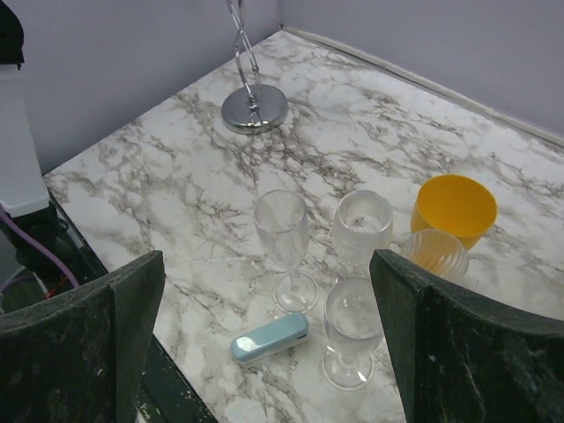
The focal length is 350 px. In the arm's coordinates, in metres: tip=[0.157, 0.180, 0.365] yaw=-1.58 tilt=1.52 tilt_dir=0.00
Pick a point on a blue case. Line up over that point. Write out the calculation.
Blue case: at (288, 330)
Spot straight below the gripper: (308, 393)
Gap right in the image: about -0.020 m
Gap up in the image: about 0.064 m
Image right, in the arm's axes = (cos(yaw), sin(yaw)) = (cos(-1.58), sin(-1.58)) = (-0.009, -1.000)
Image up, in the arm's axes = (-sin(yaw), cos(yaw)) = (1.000, -0.009)
Move = gap right * image right + gap up * image up = -0.020 * (-0.009, -1.000) + 0.064 * (1.000, -0.009) = (0.064, 0.019) m
Goal = tip + move = (0.157, 0.180) + (0.064, 0.019) = (0.221, 0.199) m
Length of the move = sqrt(0.064^2 + 0.019^2) = 0.067 m
Lined up before moving (within 0.02 m)? 0.067 >= 0.02, so no
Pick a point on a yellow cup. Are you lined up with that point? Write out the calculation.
Yellow cup: at (455, 204)
Spot straight below the gripper: (308, 393)
Gap right in the image: about 0.189 m
Gap up in the image: about 0.173 m
Image right, in the arm's axes = (cos(yaw), sin(yaw)) = (cos(-1.58), sin(-1.58)) = (-0.009, -1.000)
Image up, in the arm's axes = (-sin(yaw), cos(yaw)) = (1.000, -0.009)
Move = gap right * image right + gap up * image up = 0.189 * (-0.009, -1.000) + 0.173 * (1.000, -0.009) = (0.171, -0.191) m
Goal = tip + move = (0.157, 0.180) + (0.171, -0.191) = (0.328, -0.011) m
Length of the move = sqrt(0.171^2 + (-0.191)^2) = 0.256 m
Lined up (within 0.02 m)? 0.256 >= 0.02, so no
